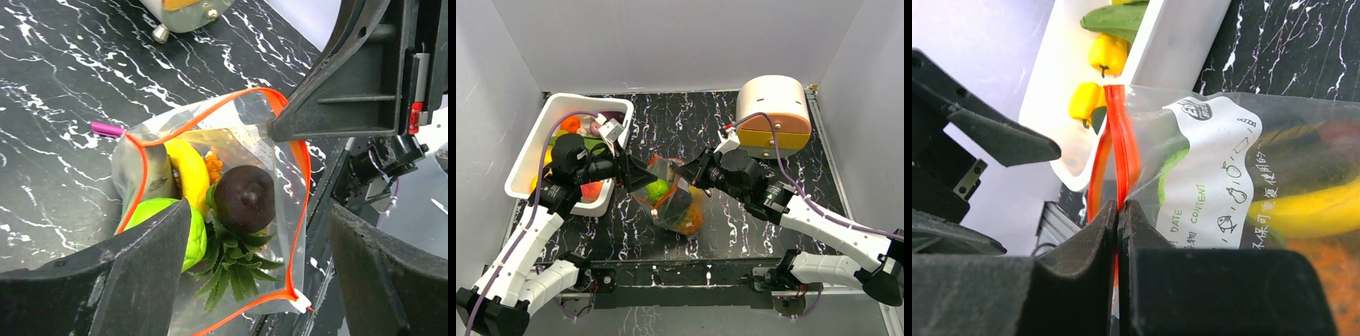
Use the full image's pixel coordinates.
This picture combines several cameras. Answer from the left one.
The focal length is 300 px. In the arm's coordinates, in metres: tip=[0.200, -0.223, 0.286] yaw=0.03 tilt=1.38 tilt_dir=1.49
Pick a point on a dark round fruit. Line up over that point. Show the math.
Dark round fruit: pixel (244, 199)
Spot straight below the gripper: (145, 276)
Error right in the image ≈ 0.014 m
Error up in the image ≈ 0.023 m
Image right, in the arm's axes = (cos(yaw), sin(yaw)) = (cos(0.03), sin(0.03)) = (1.000, 0.030)
Image up, in the arm's axes = (-sin(yaw), cos(yaw)) = (-0.030, 1.000)
Move = error right · image right + error up · image up = 0.014 · (1.000, 0.030) + 0.023 · (-0.030, 1.000) = (0.013, 0.023) m
Goal = tip + move = (0.200, -0.223) + (0.013, 0.023) = (0.213, -0.200) m
Length of the move = √(0.013² + 0.023²) = 0.026 m
Lined up before the move (within 0.02 m)? 0.026 ≥ 0.02, so no
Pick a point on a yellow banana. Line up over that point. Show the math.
Yellow banana: pixel (188, 171)
Spot straight below the gripper: (145, 276)
Error right in the image ≈ -0.019 m (as if seen from straight overhead; perspective puts the point's pixel right of the landing spot)
Error up in the image ≈ 0.046 m
Image right, in the arm's axes = (cos(yaw), sin(yaw)) = (cos(0.03), sin(0.03)) = (1.000, 0.030)
Image up, in the arm's axes = (-sin(yaw), cos(yaw)) = (-0.030, 1.000)
Move = error right · image right + error up · image up = -0.019 · (1.000, 0.030) + 0.046 · (-0.030, 1.000) = (-0.020, 0.045) m
Goal = tip + move = (0.200, -0.223) + (-0.020, 0.045) = (0.180, -0.178) m
Length of the move = √((-0.020)² + 0.045²) = 0.049 m
Lined up before the move (within 0.02 m)? 0.049 ≥ 0.02, so no
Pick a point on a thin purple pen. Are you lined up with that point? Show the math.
Thin purple pen: pixel (106, 128)
Spot straight below the gripper: (145, 276)
Error right in the image ≈ -0.084 m
Error up in the image ≈ 0.180 m
Image right, in the arm's axes = (cos(yaw), sin(yaw)) = (cos(0.03), sin(0.03)) = (1.000, 0.030)
Image up, in the arm's axes = (-sin(yaw), cos(yaw)) = (-0.030, 1.000)
Move = error right · image right + error up · image up = -0.084 · (1.000, 0.030) + 0.180 · (-0.030, 1.000) = (-0.089, 0.177) m
Goal = tip + move = (0.200, -0.223) + (-0.089, 0.177) = (0.111, -0.046) m
Length of the move = √((-0.089)² + 0.177²) = 0.198 m
Lined up (within 0.02 m)? 0.198 ≥ 0.02, so no
